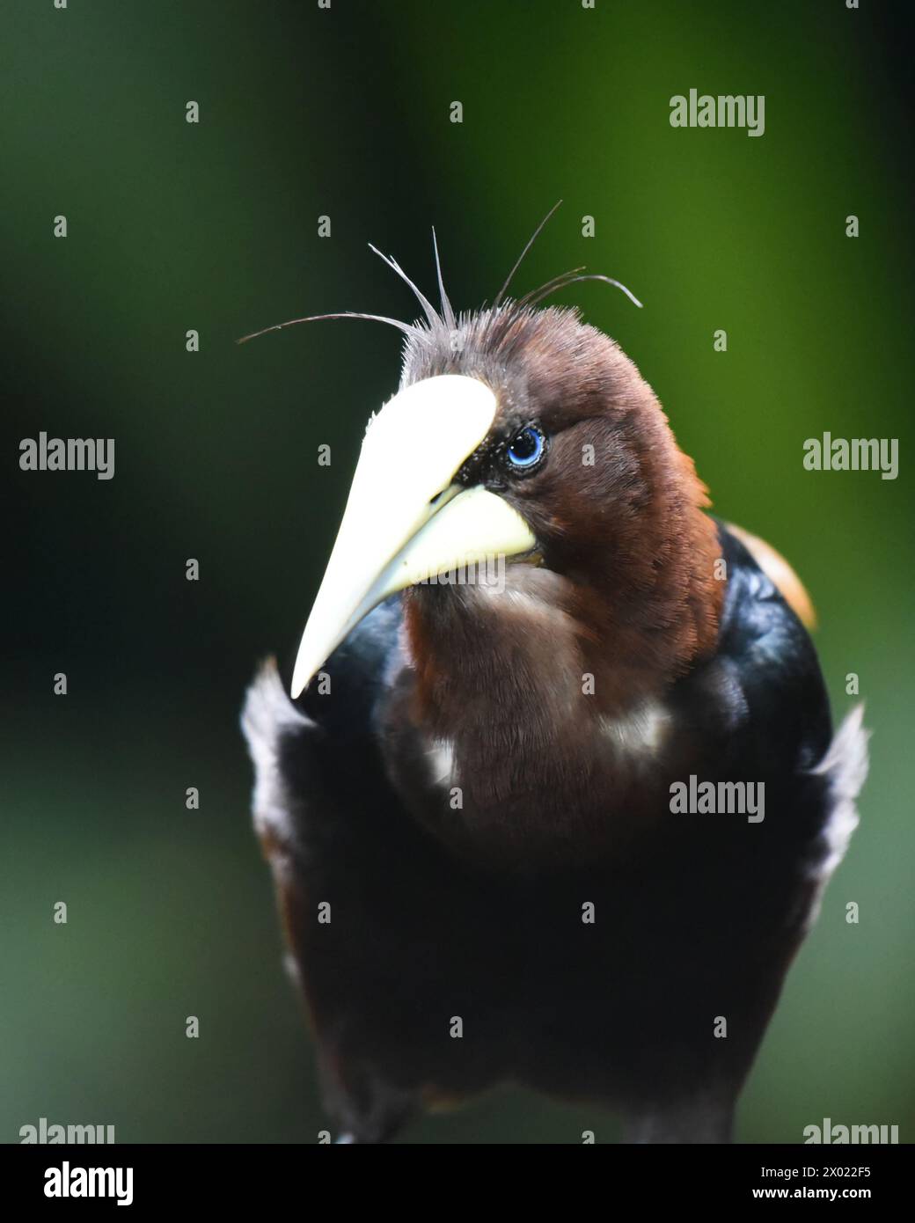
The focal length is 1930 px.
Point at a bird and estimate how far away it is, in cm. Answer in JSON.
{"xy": [544, 749], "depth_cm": 24.0}
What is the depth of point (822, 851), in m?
0.269
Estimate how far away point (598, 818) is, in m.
0.246
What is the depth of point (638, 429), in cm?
23.2
